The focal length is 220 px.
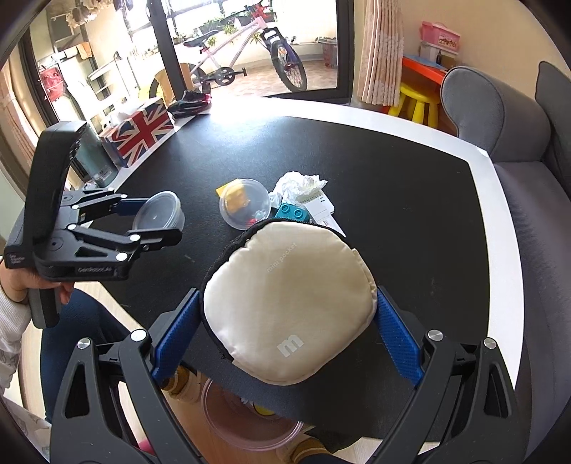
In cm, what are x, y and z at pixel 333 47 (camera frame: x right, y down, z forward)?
(49.6, -190.2, 164.1)

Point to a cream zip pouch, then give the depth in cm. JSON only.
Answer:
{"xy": [289, 306], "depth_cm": 9.8}

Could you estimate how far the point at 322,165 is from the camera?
12.24 inches

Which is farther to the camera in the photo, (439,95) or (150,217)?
(439,95)

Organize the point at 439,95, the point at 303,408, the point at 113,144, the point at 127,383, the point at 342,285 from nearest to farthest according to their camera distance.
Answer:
the point at 127,383 → the point at 342,285 → the point at 303,408 → the point at 113,144 → the point at 439,95

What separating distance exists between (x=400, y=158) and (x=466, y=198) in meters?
0.13

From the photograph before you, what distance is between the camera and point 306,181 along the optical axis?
0.24 metres

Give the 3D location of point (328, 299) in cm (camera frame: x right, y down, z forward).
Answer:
(2.0, 3.2, 9.9)

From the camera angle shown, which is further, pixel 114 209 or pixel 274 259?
pixel 114 209

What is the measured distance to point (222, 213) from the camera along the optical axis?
245 millimetres

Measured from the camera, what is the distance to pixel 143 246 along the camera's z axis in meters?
0.15

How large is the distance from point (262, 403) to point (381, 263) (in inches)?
7.13

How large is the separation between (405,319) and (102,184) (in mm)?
562

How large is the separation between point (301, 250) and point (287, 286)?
19 mm

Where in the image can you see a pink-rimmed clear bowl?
(249, 420)

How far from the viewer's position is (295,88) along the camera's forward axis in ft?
4.43

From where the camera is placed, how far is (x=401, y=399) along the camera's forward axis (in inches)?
5.27

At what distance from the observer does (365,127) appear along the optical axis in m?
0.37

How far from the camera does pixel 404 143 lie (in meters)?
0.33
